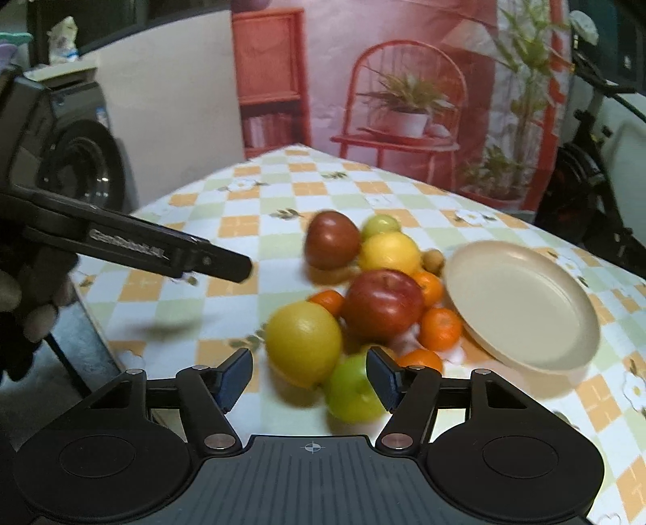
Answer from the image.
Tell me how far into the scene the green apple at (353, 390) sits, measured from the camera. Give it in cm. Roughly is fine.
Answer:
18 cm.
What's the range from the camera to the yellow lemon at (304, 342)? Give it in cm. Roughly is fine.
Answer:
The depth is 20 cm.
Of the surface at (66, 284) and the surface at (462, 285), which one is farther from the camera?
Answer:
The surface at (462, 285), it's more distant.
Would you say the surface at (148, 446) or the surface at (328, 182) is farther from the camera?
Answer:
The surface at (328, 182), it's more distant.
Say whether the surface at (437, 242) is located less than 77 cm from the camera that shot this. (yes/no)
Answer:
yes
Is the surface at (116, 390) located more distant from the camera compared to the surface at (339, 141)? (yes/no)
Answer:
no
